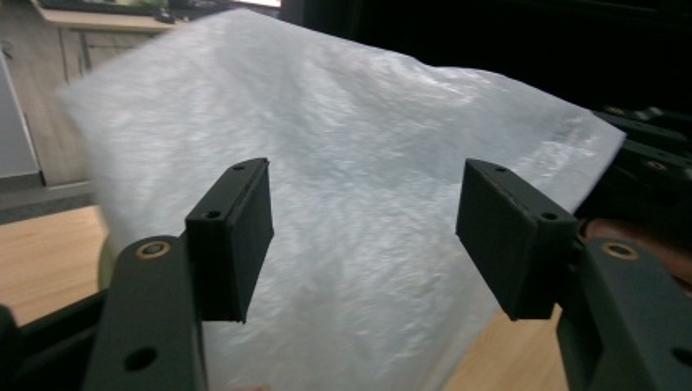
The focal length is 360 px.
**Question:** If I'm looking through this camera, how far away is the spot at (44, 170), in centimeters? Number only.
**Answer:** 165.8

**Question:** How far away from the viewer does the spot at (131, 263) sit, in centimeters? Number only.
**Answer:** 6.3

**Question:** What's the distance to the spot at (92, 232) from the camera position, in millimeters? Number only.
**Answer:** 485

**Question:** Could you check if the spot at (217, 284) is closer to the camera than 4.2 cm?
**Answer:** No.

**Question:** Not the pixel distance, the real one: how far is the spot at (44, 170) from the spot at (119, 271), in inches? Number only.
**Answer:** 83.3

